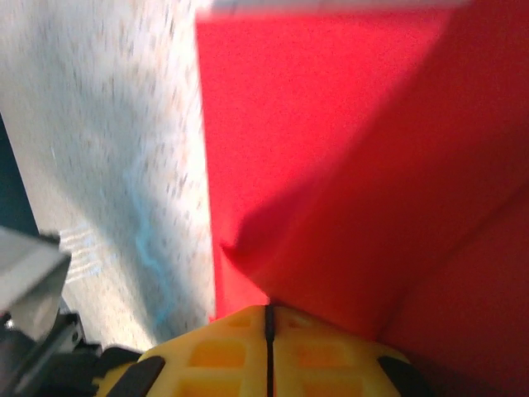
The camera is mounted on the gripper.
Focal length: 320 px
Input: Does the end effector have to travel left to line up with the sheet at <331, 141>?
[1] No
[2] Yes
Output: 1
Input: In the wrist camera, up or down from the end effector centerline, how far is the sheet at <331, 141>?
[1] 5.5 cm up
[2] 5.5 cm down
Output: 1
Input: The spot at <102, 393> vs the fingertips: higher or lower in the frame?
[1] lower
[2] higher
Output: 1
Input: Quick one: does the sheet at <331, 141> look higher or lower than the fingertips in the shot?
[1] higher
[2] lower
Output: 1
